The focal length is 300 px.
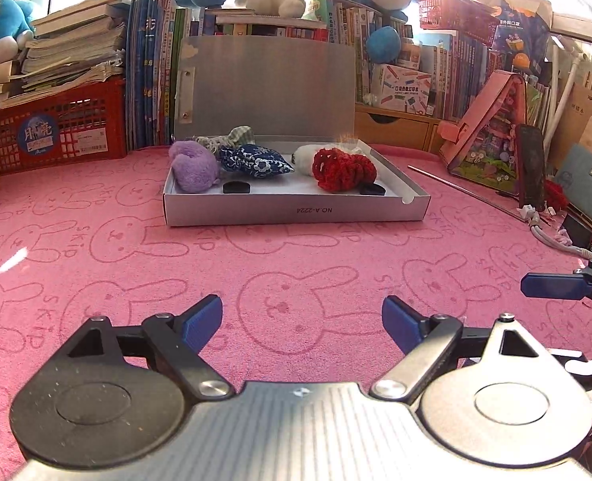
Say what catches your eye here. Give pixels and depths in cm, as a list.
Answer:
- open silver box [295,209]: 29.7 cm
- pink bunny-print cloth [303,259]: 26.2 cm

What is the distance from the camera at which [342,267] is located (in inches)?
10.12

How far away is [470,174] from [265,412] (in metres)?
0.604

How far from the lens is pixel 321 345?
18.8 centimetres

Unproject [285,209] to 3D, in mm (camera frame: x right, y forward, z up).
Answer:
(-10, 295, 31)

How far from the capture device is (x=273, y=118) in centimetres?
48.3

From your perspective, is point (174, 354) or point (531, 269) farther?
point (531, 269)

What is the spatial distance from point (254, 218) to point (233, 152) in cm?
13.6

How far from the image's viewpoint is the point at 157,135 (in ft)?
1.523

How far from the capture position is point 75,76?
31.0 centimetres

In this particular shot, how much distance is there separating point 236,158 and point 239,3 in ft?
1.270

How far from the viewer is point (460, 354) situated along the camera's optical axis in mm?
86

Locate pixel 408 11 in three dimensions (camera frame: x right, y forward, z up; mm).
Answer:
(271, 526, 555)

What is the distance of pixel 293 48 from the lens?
449 millimetres

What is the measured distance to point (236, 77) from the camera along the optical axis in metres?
0.446

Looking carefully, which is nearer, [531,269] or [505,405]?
[505,405]

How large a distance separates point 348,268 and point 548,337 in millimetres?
212

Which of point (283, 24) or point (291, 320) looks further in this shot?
point (283, 24)
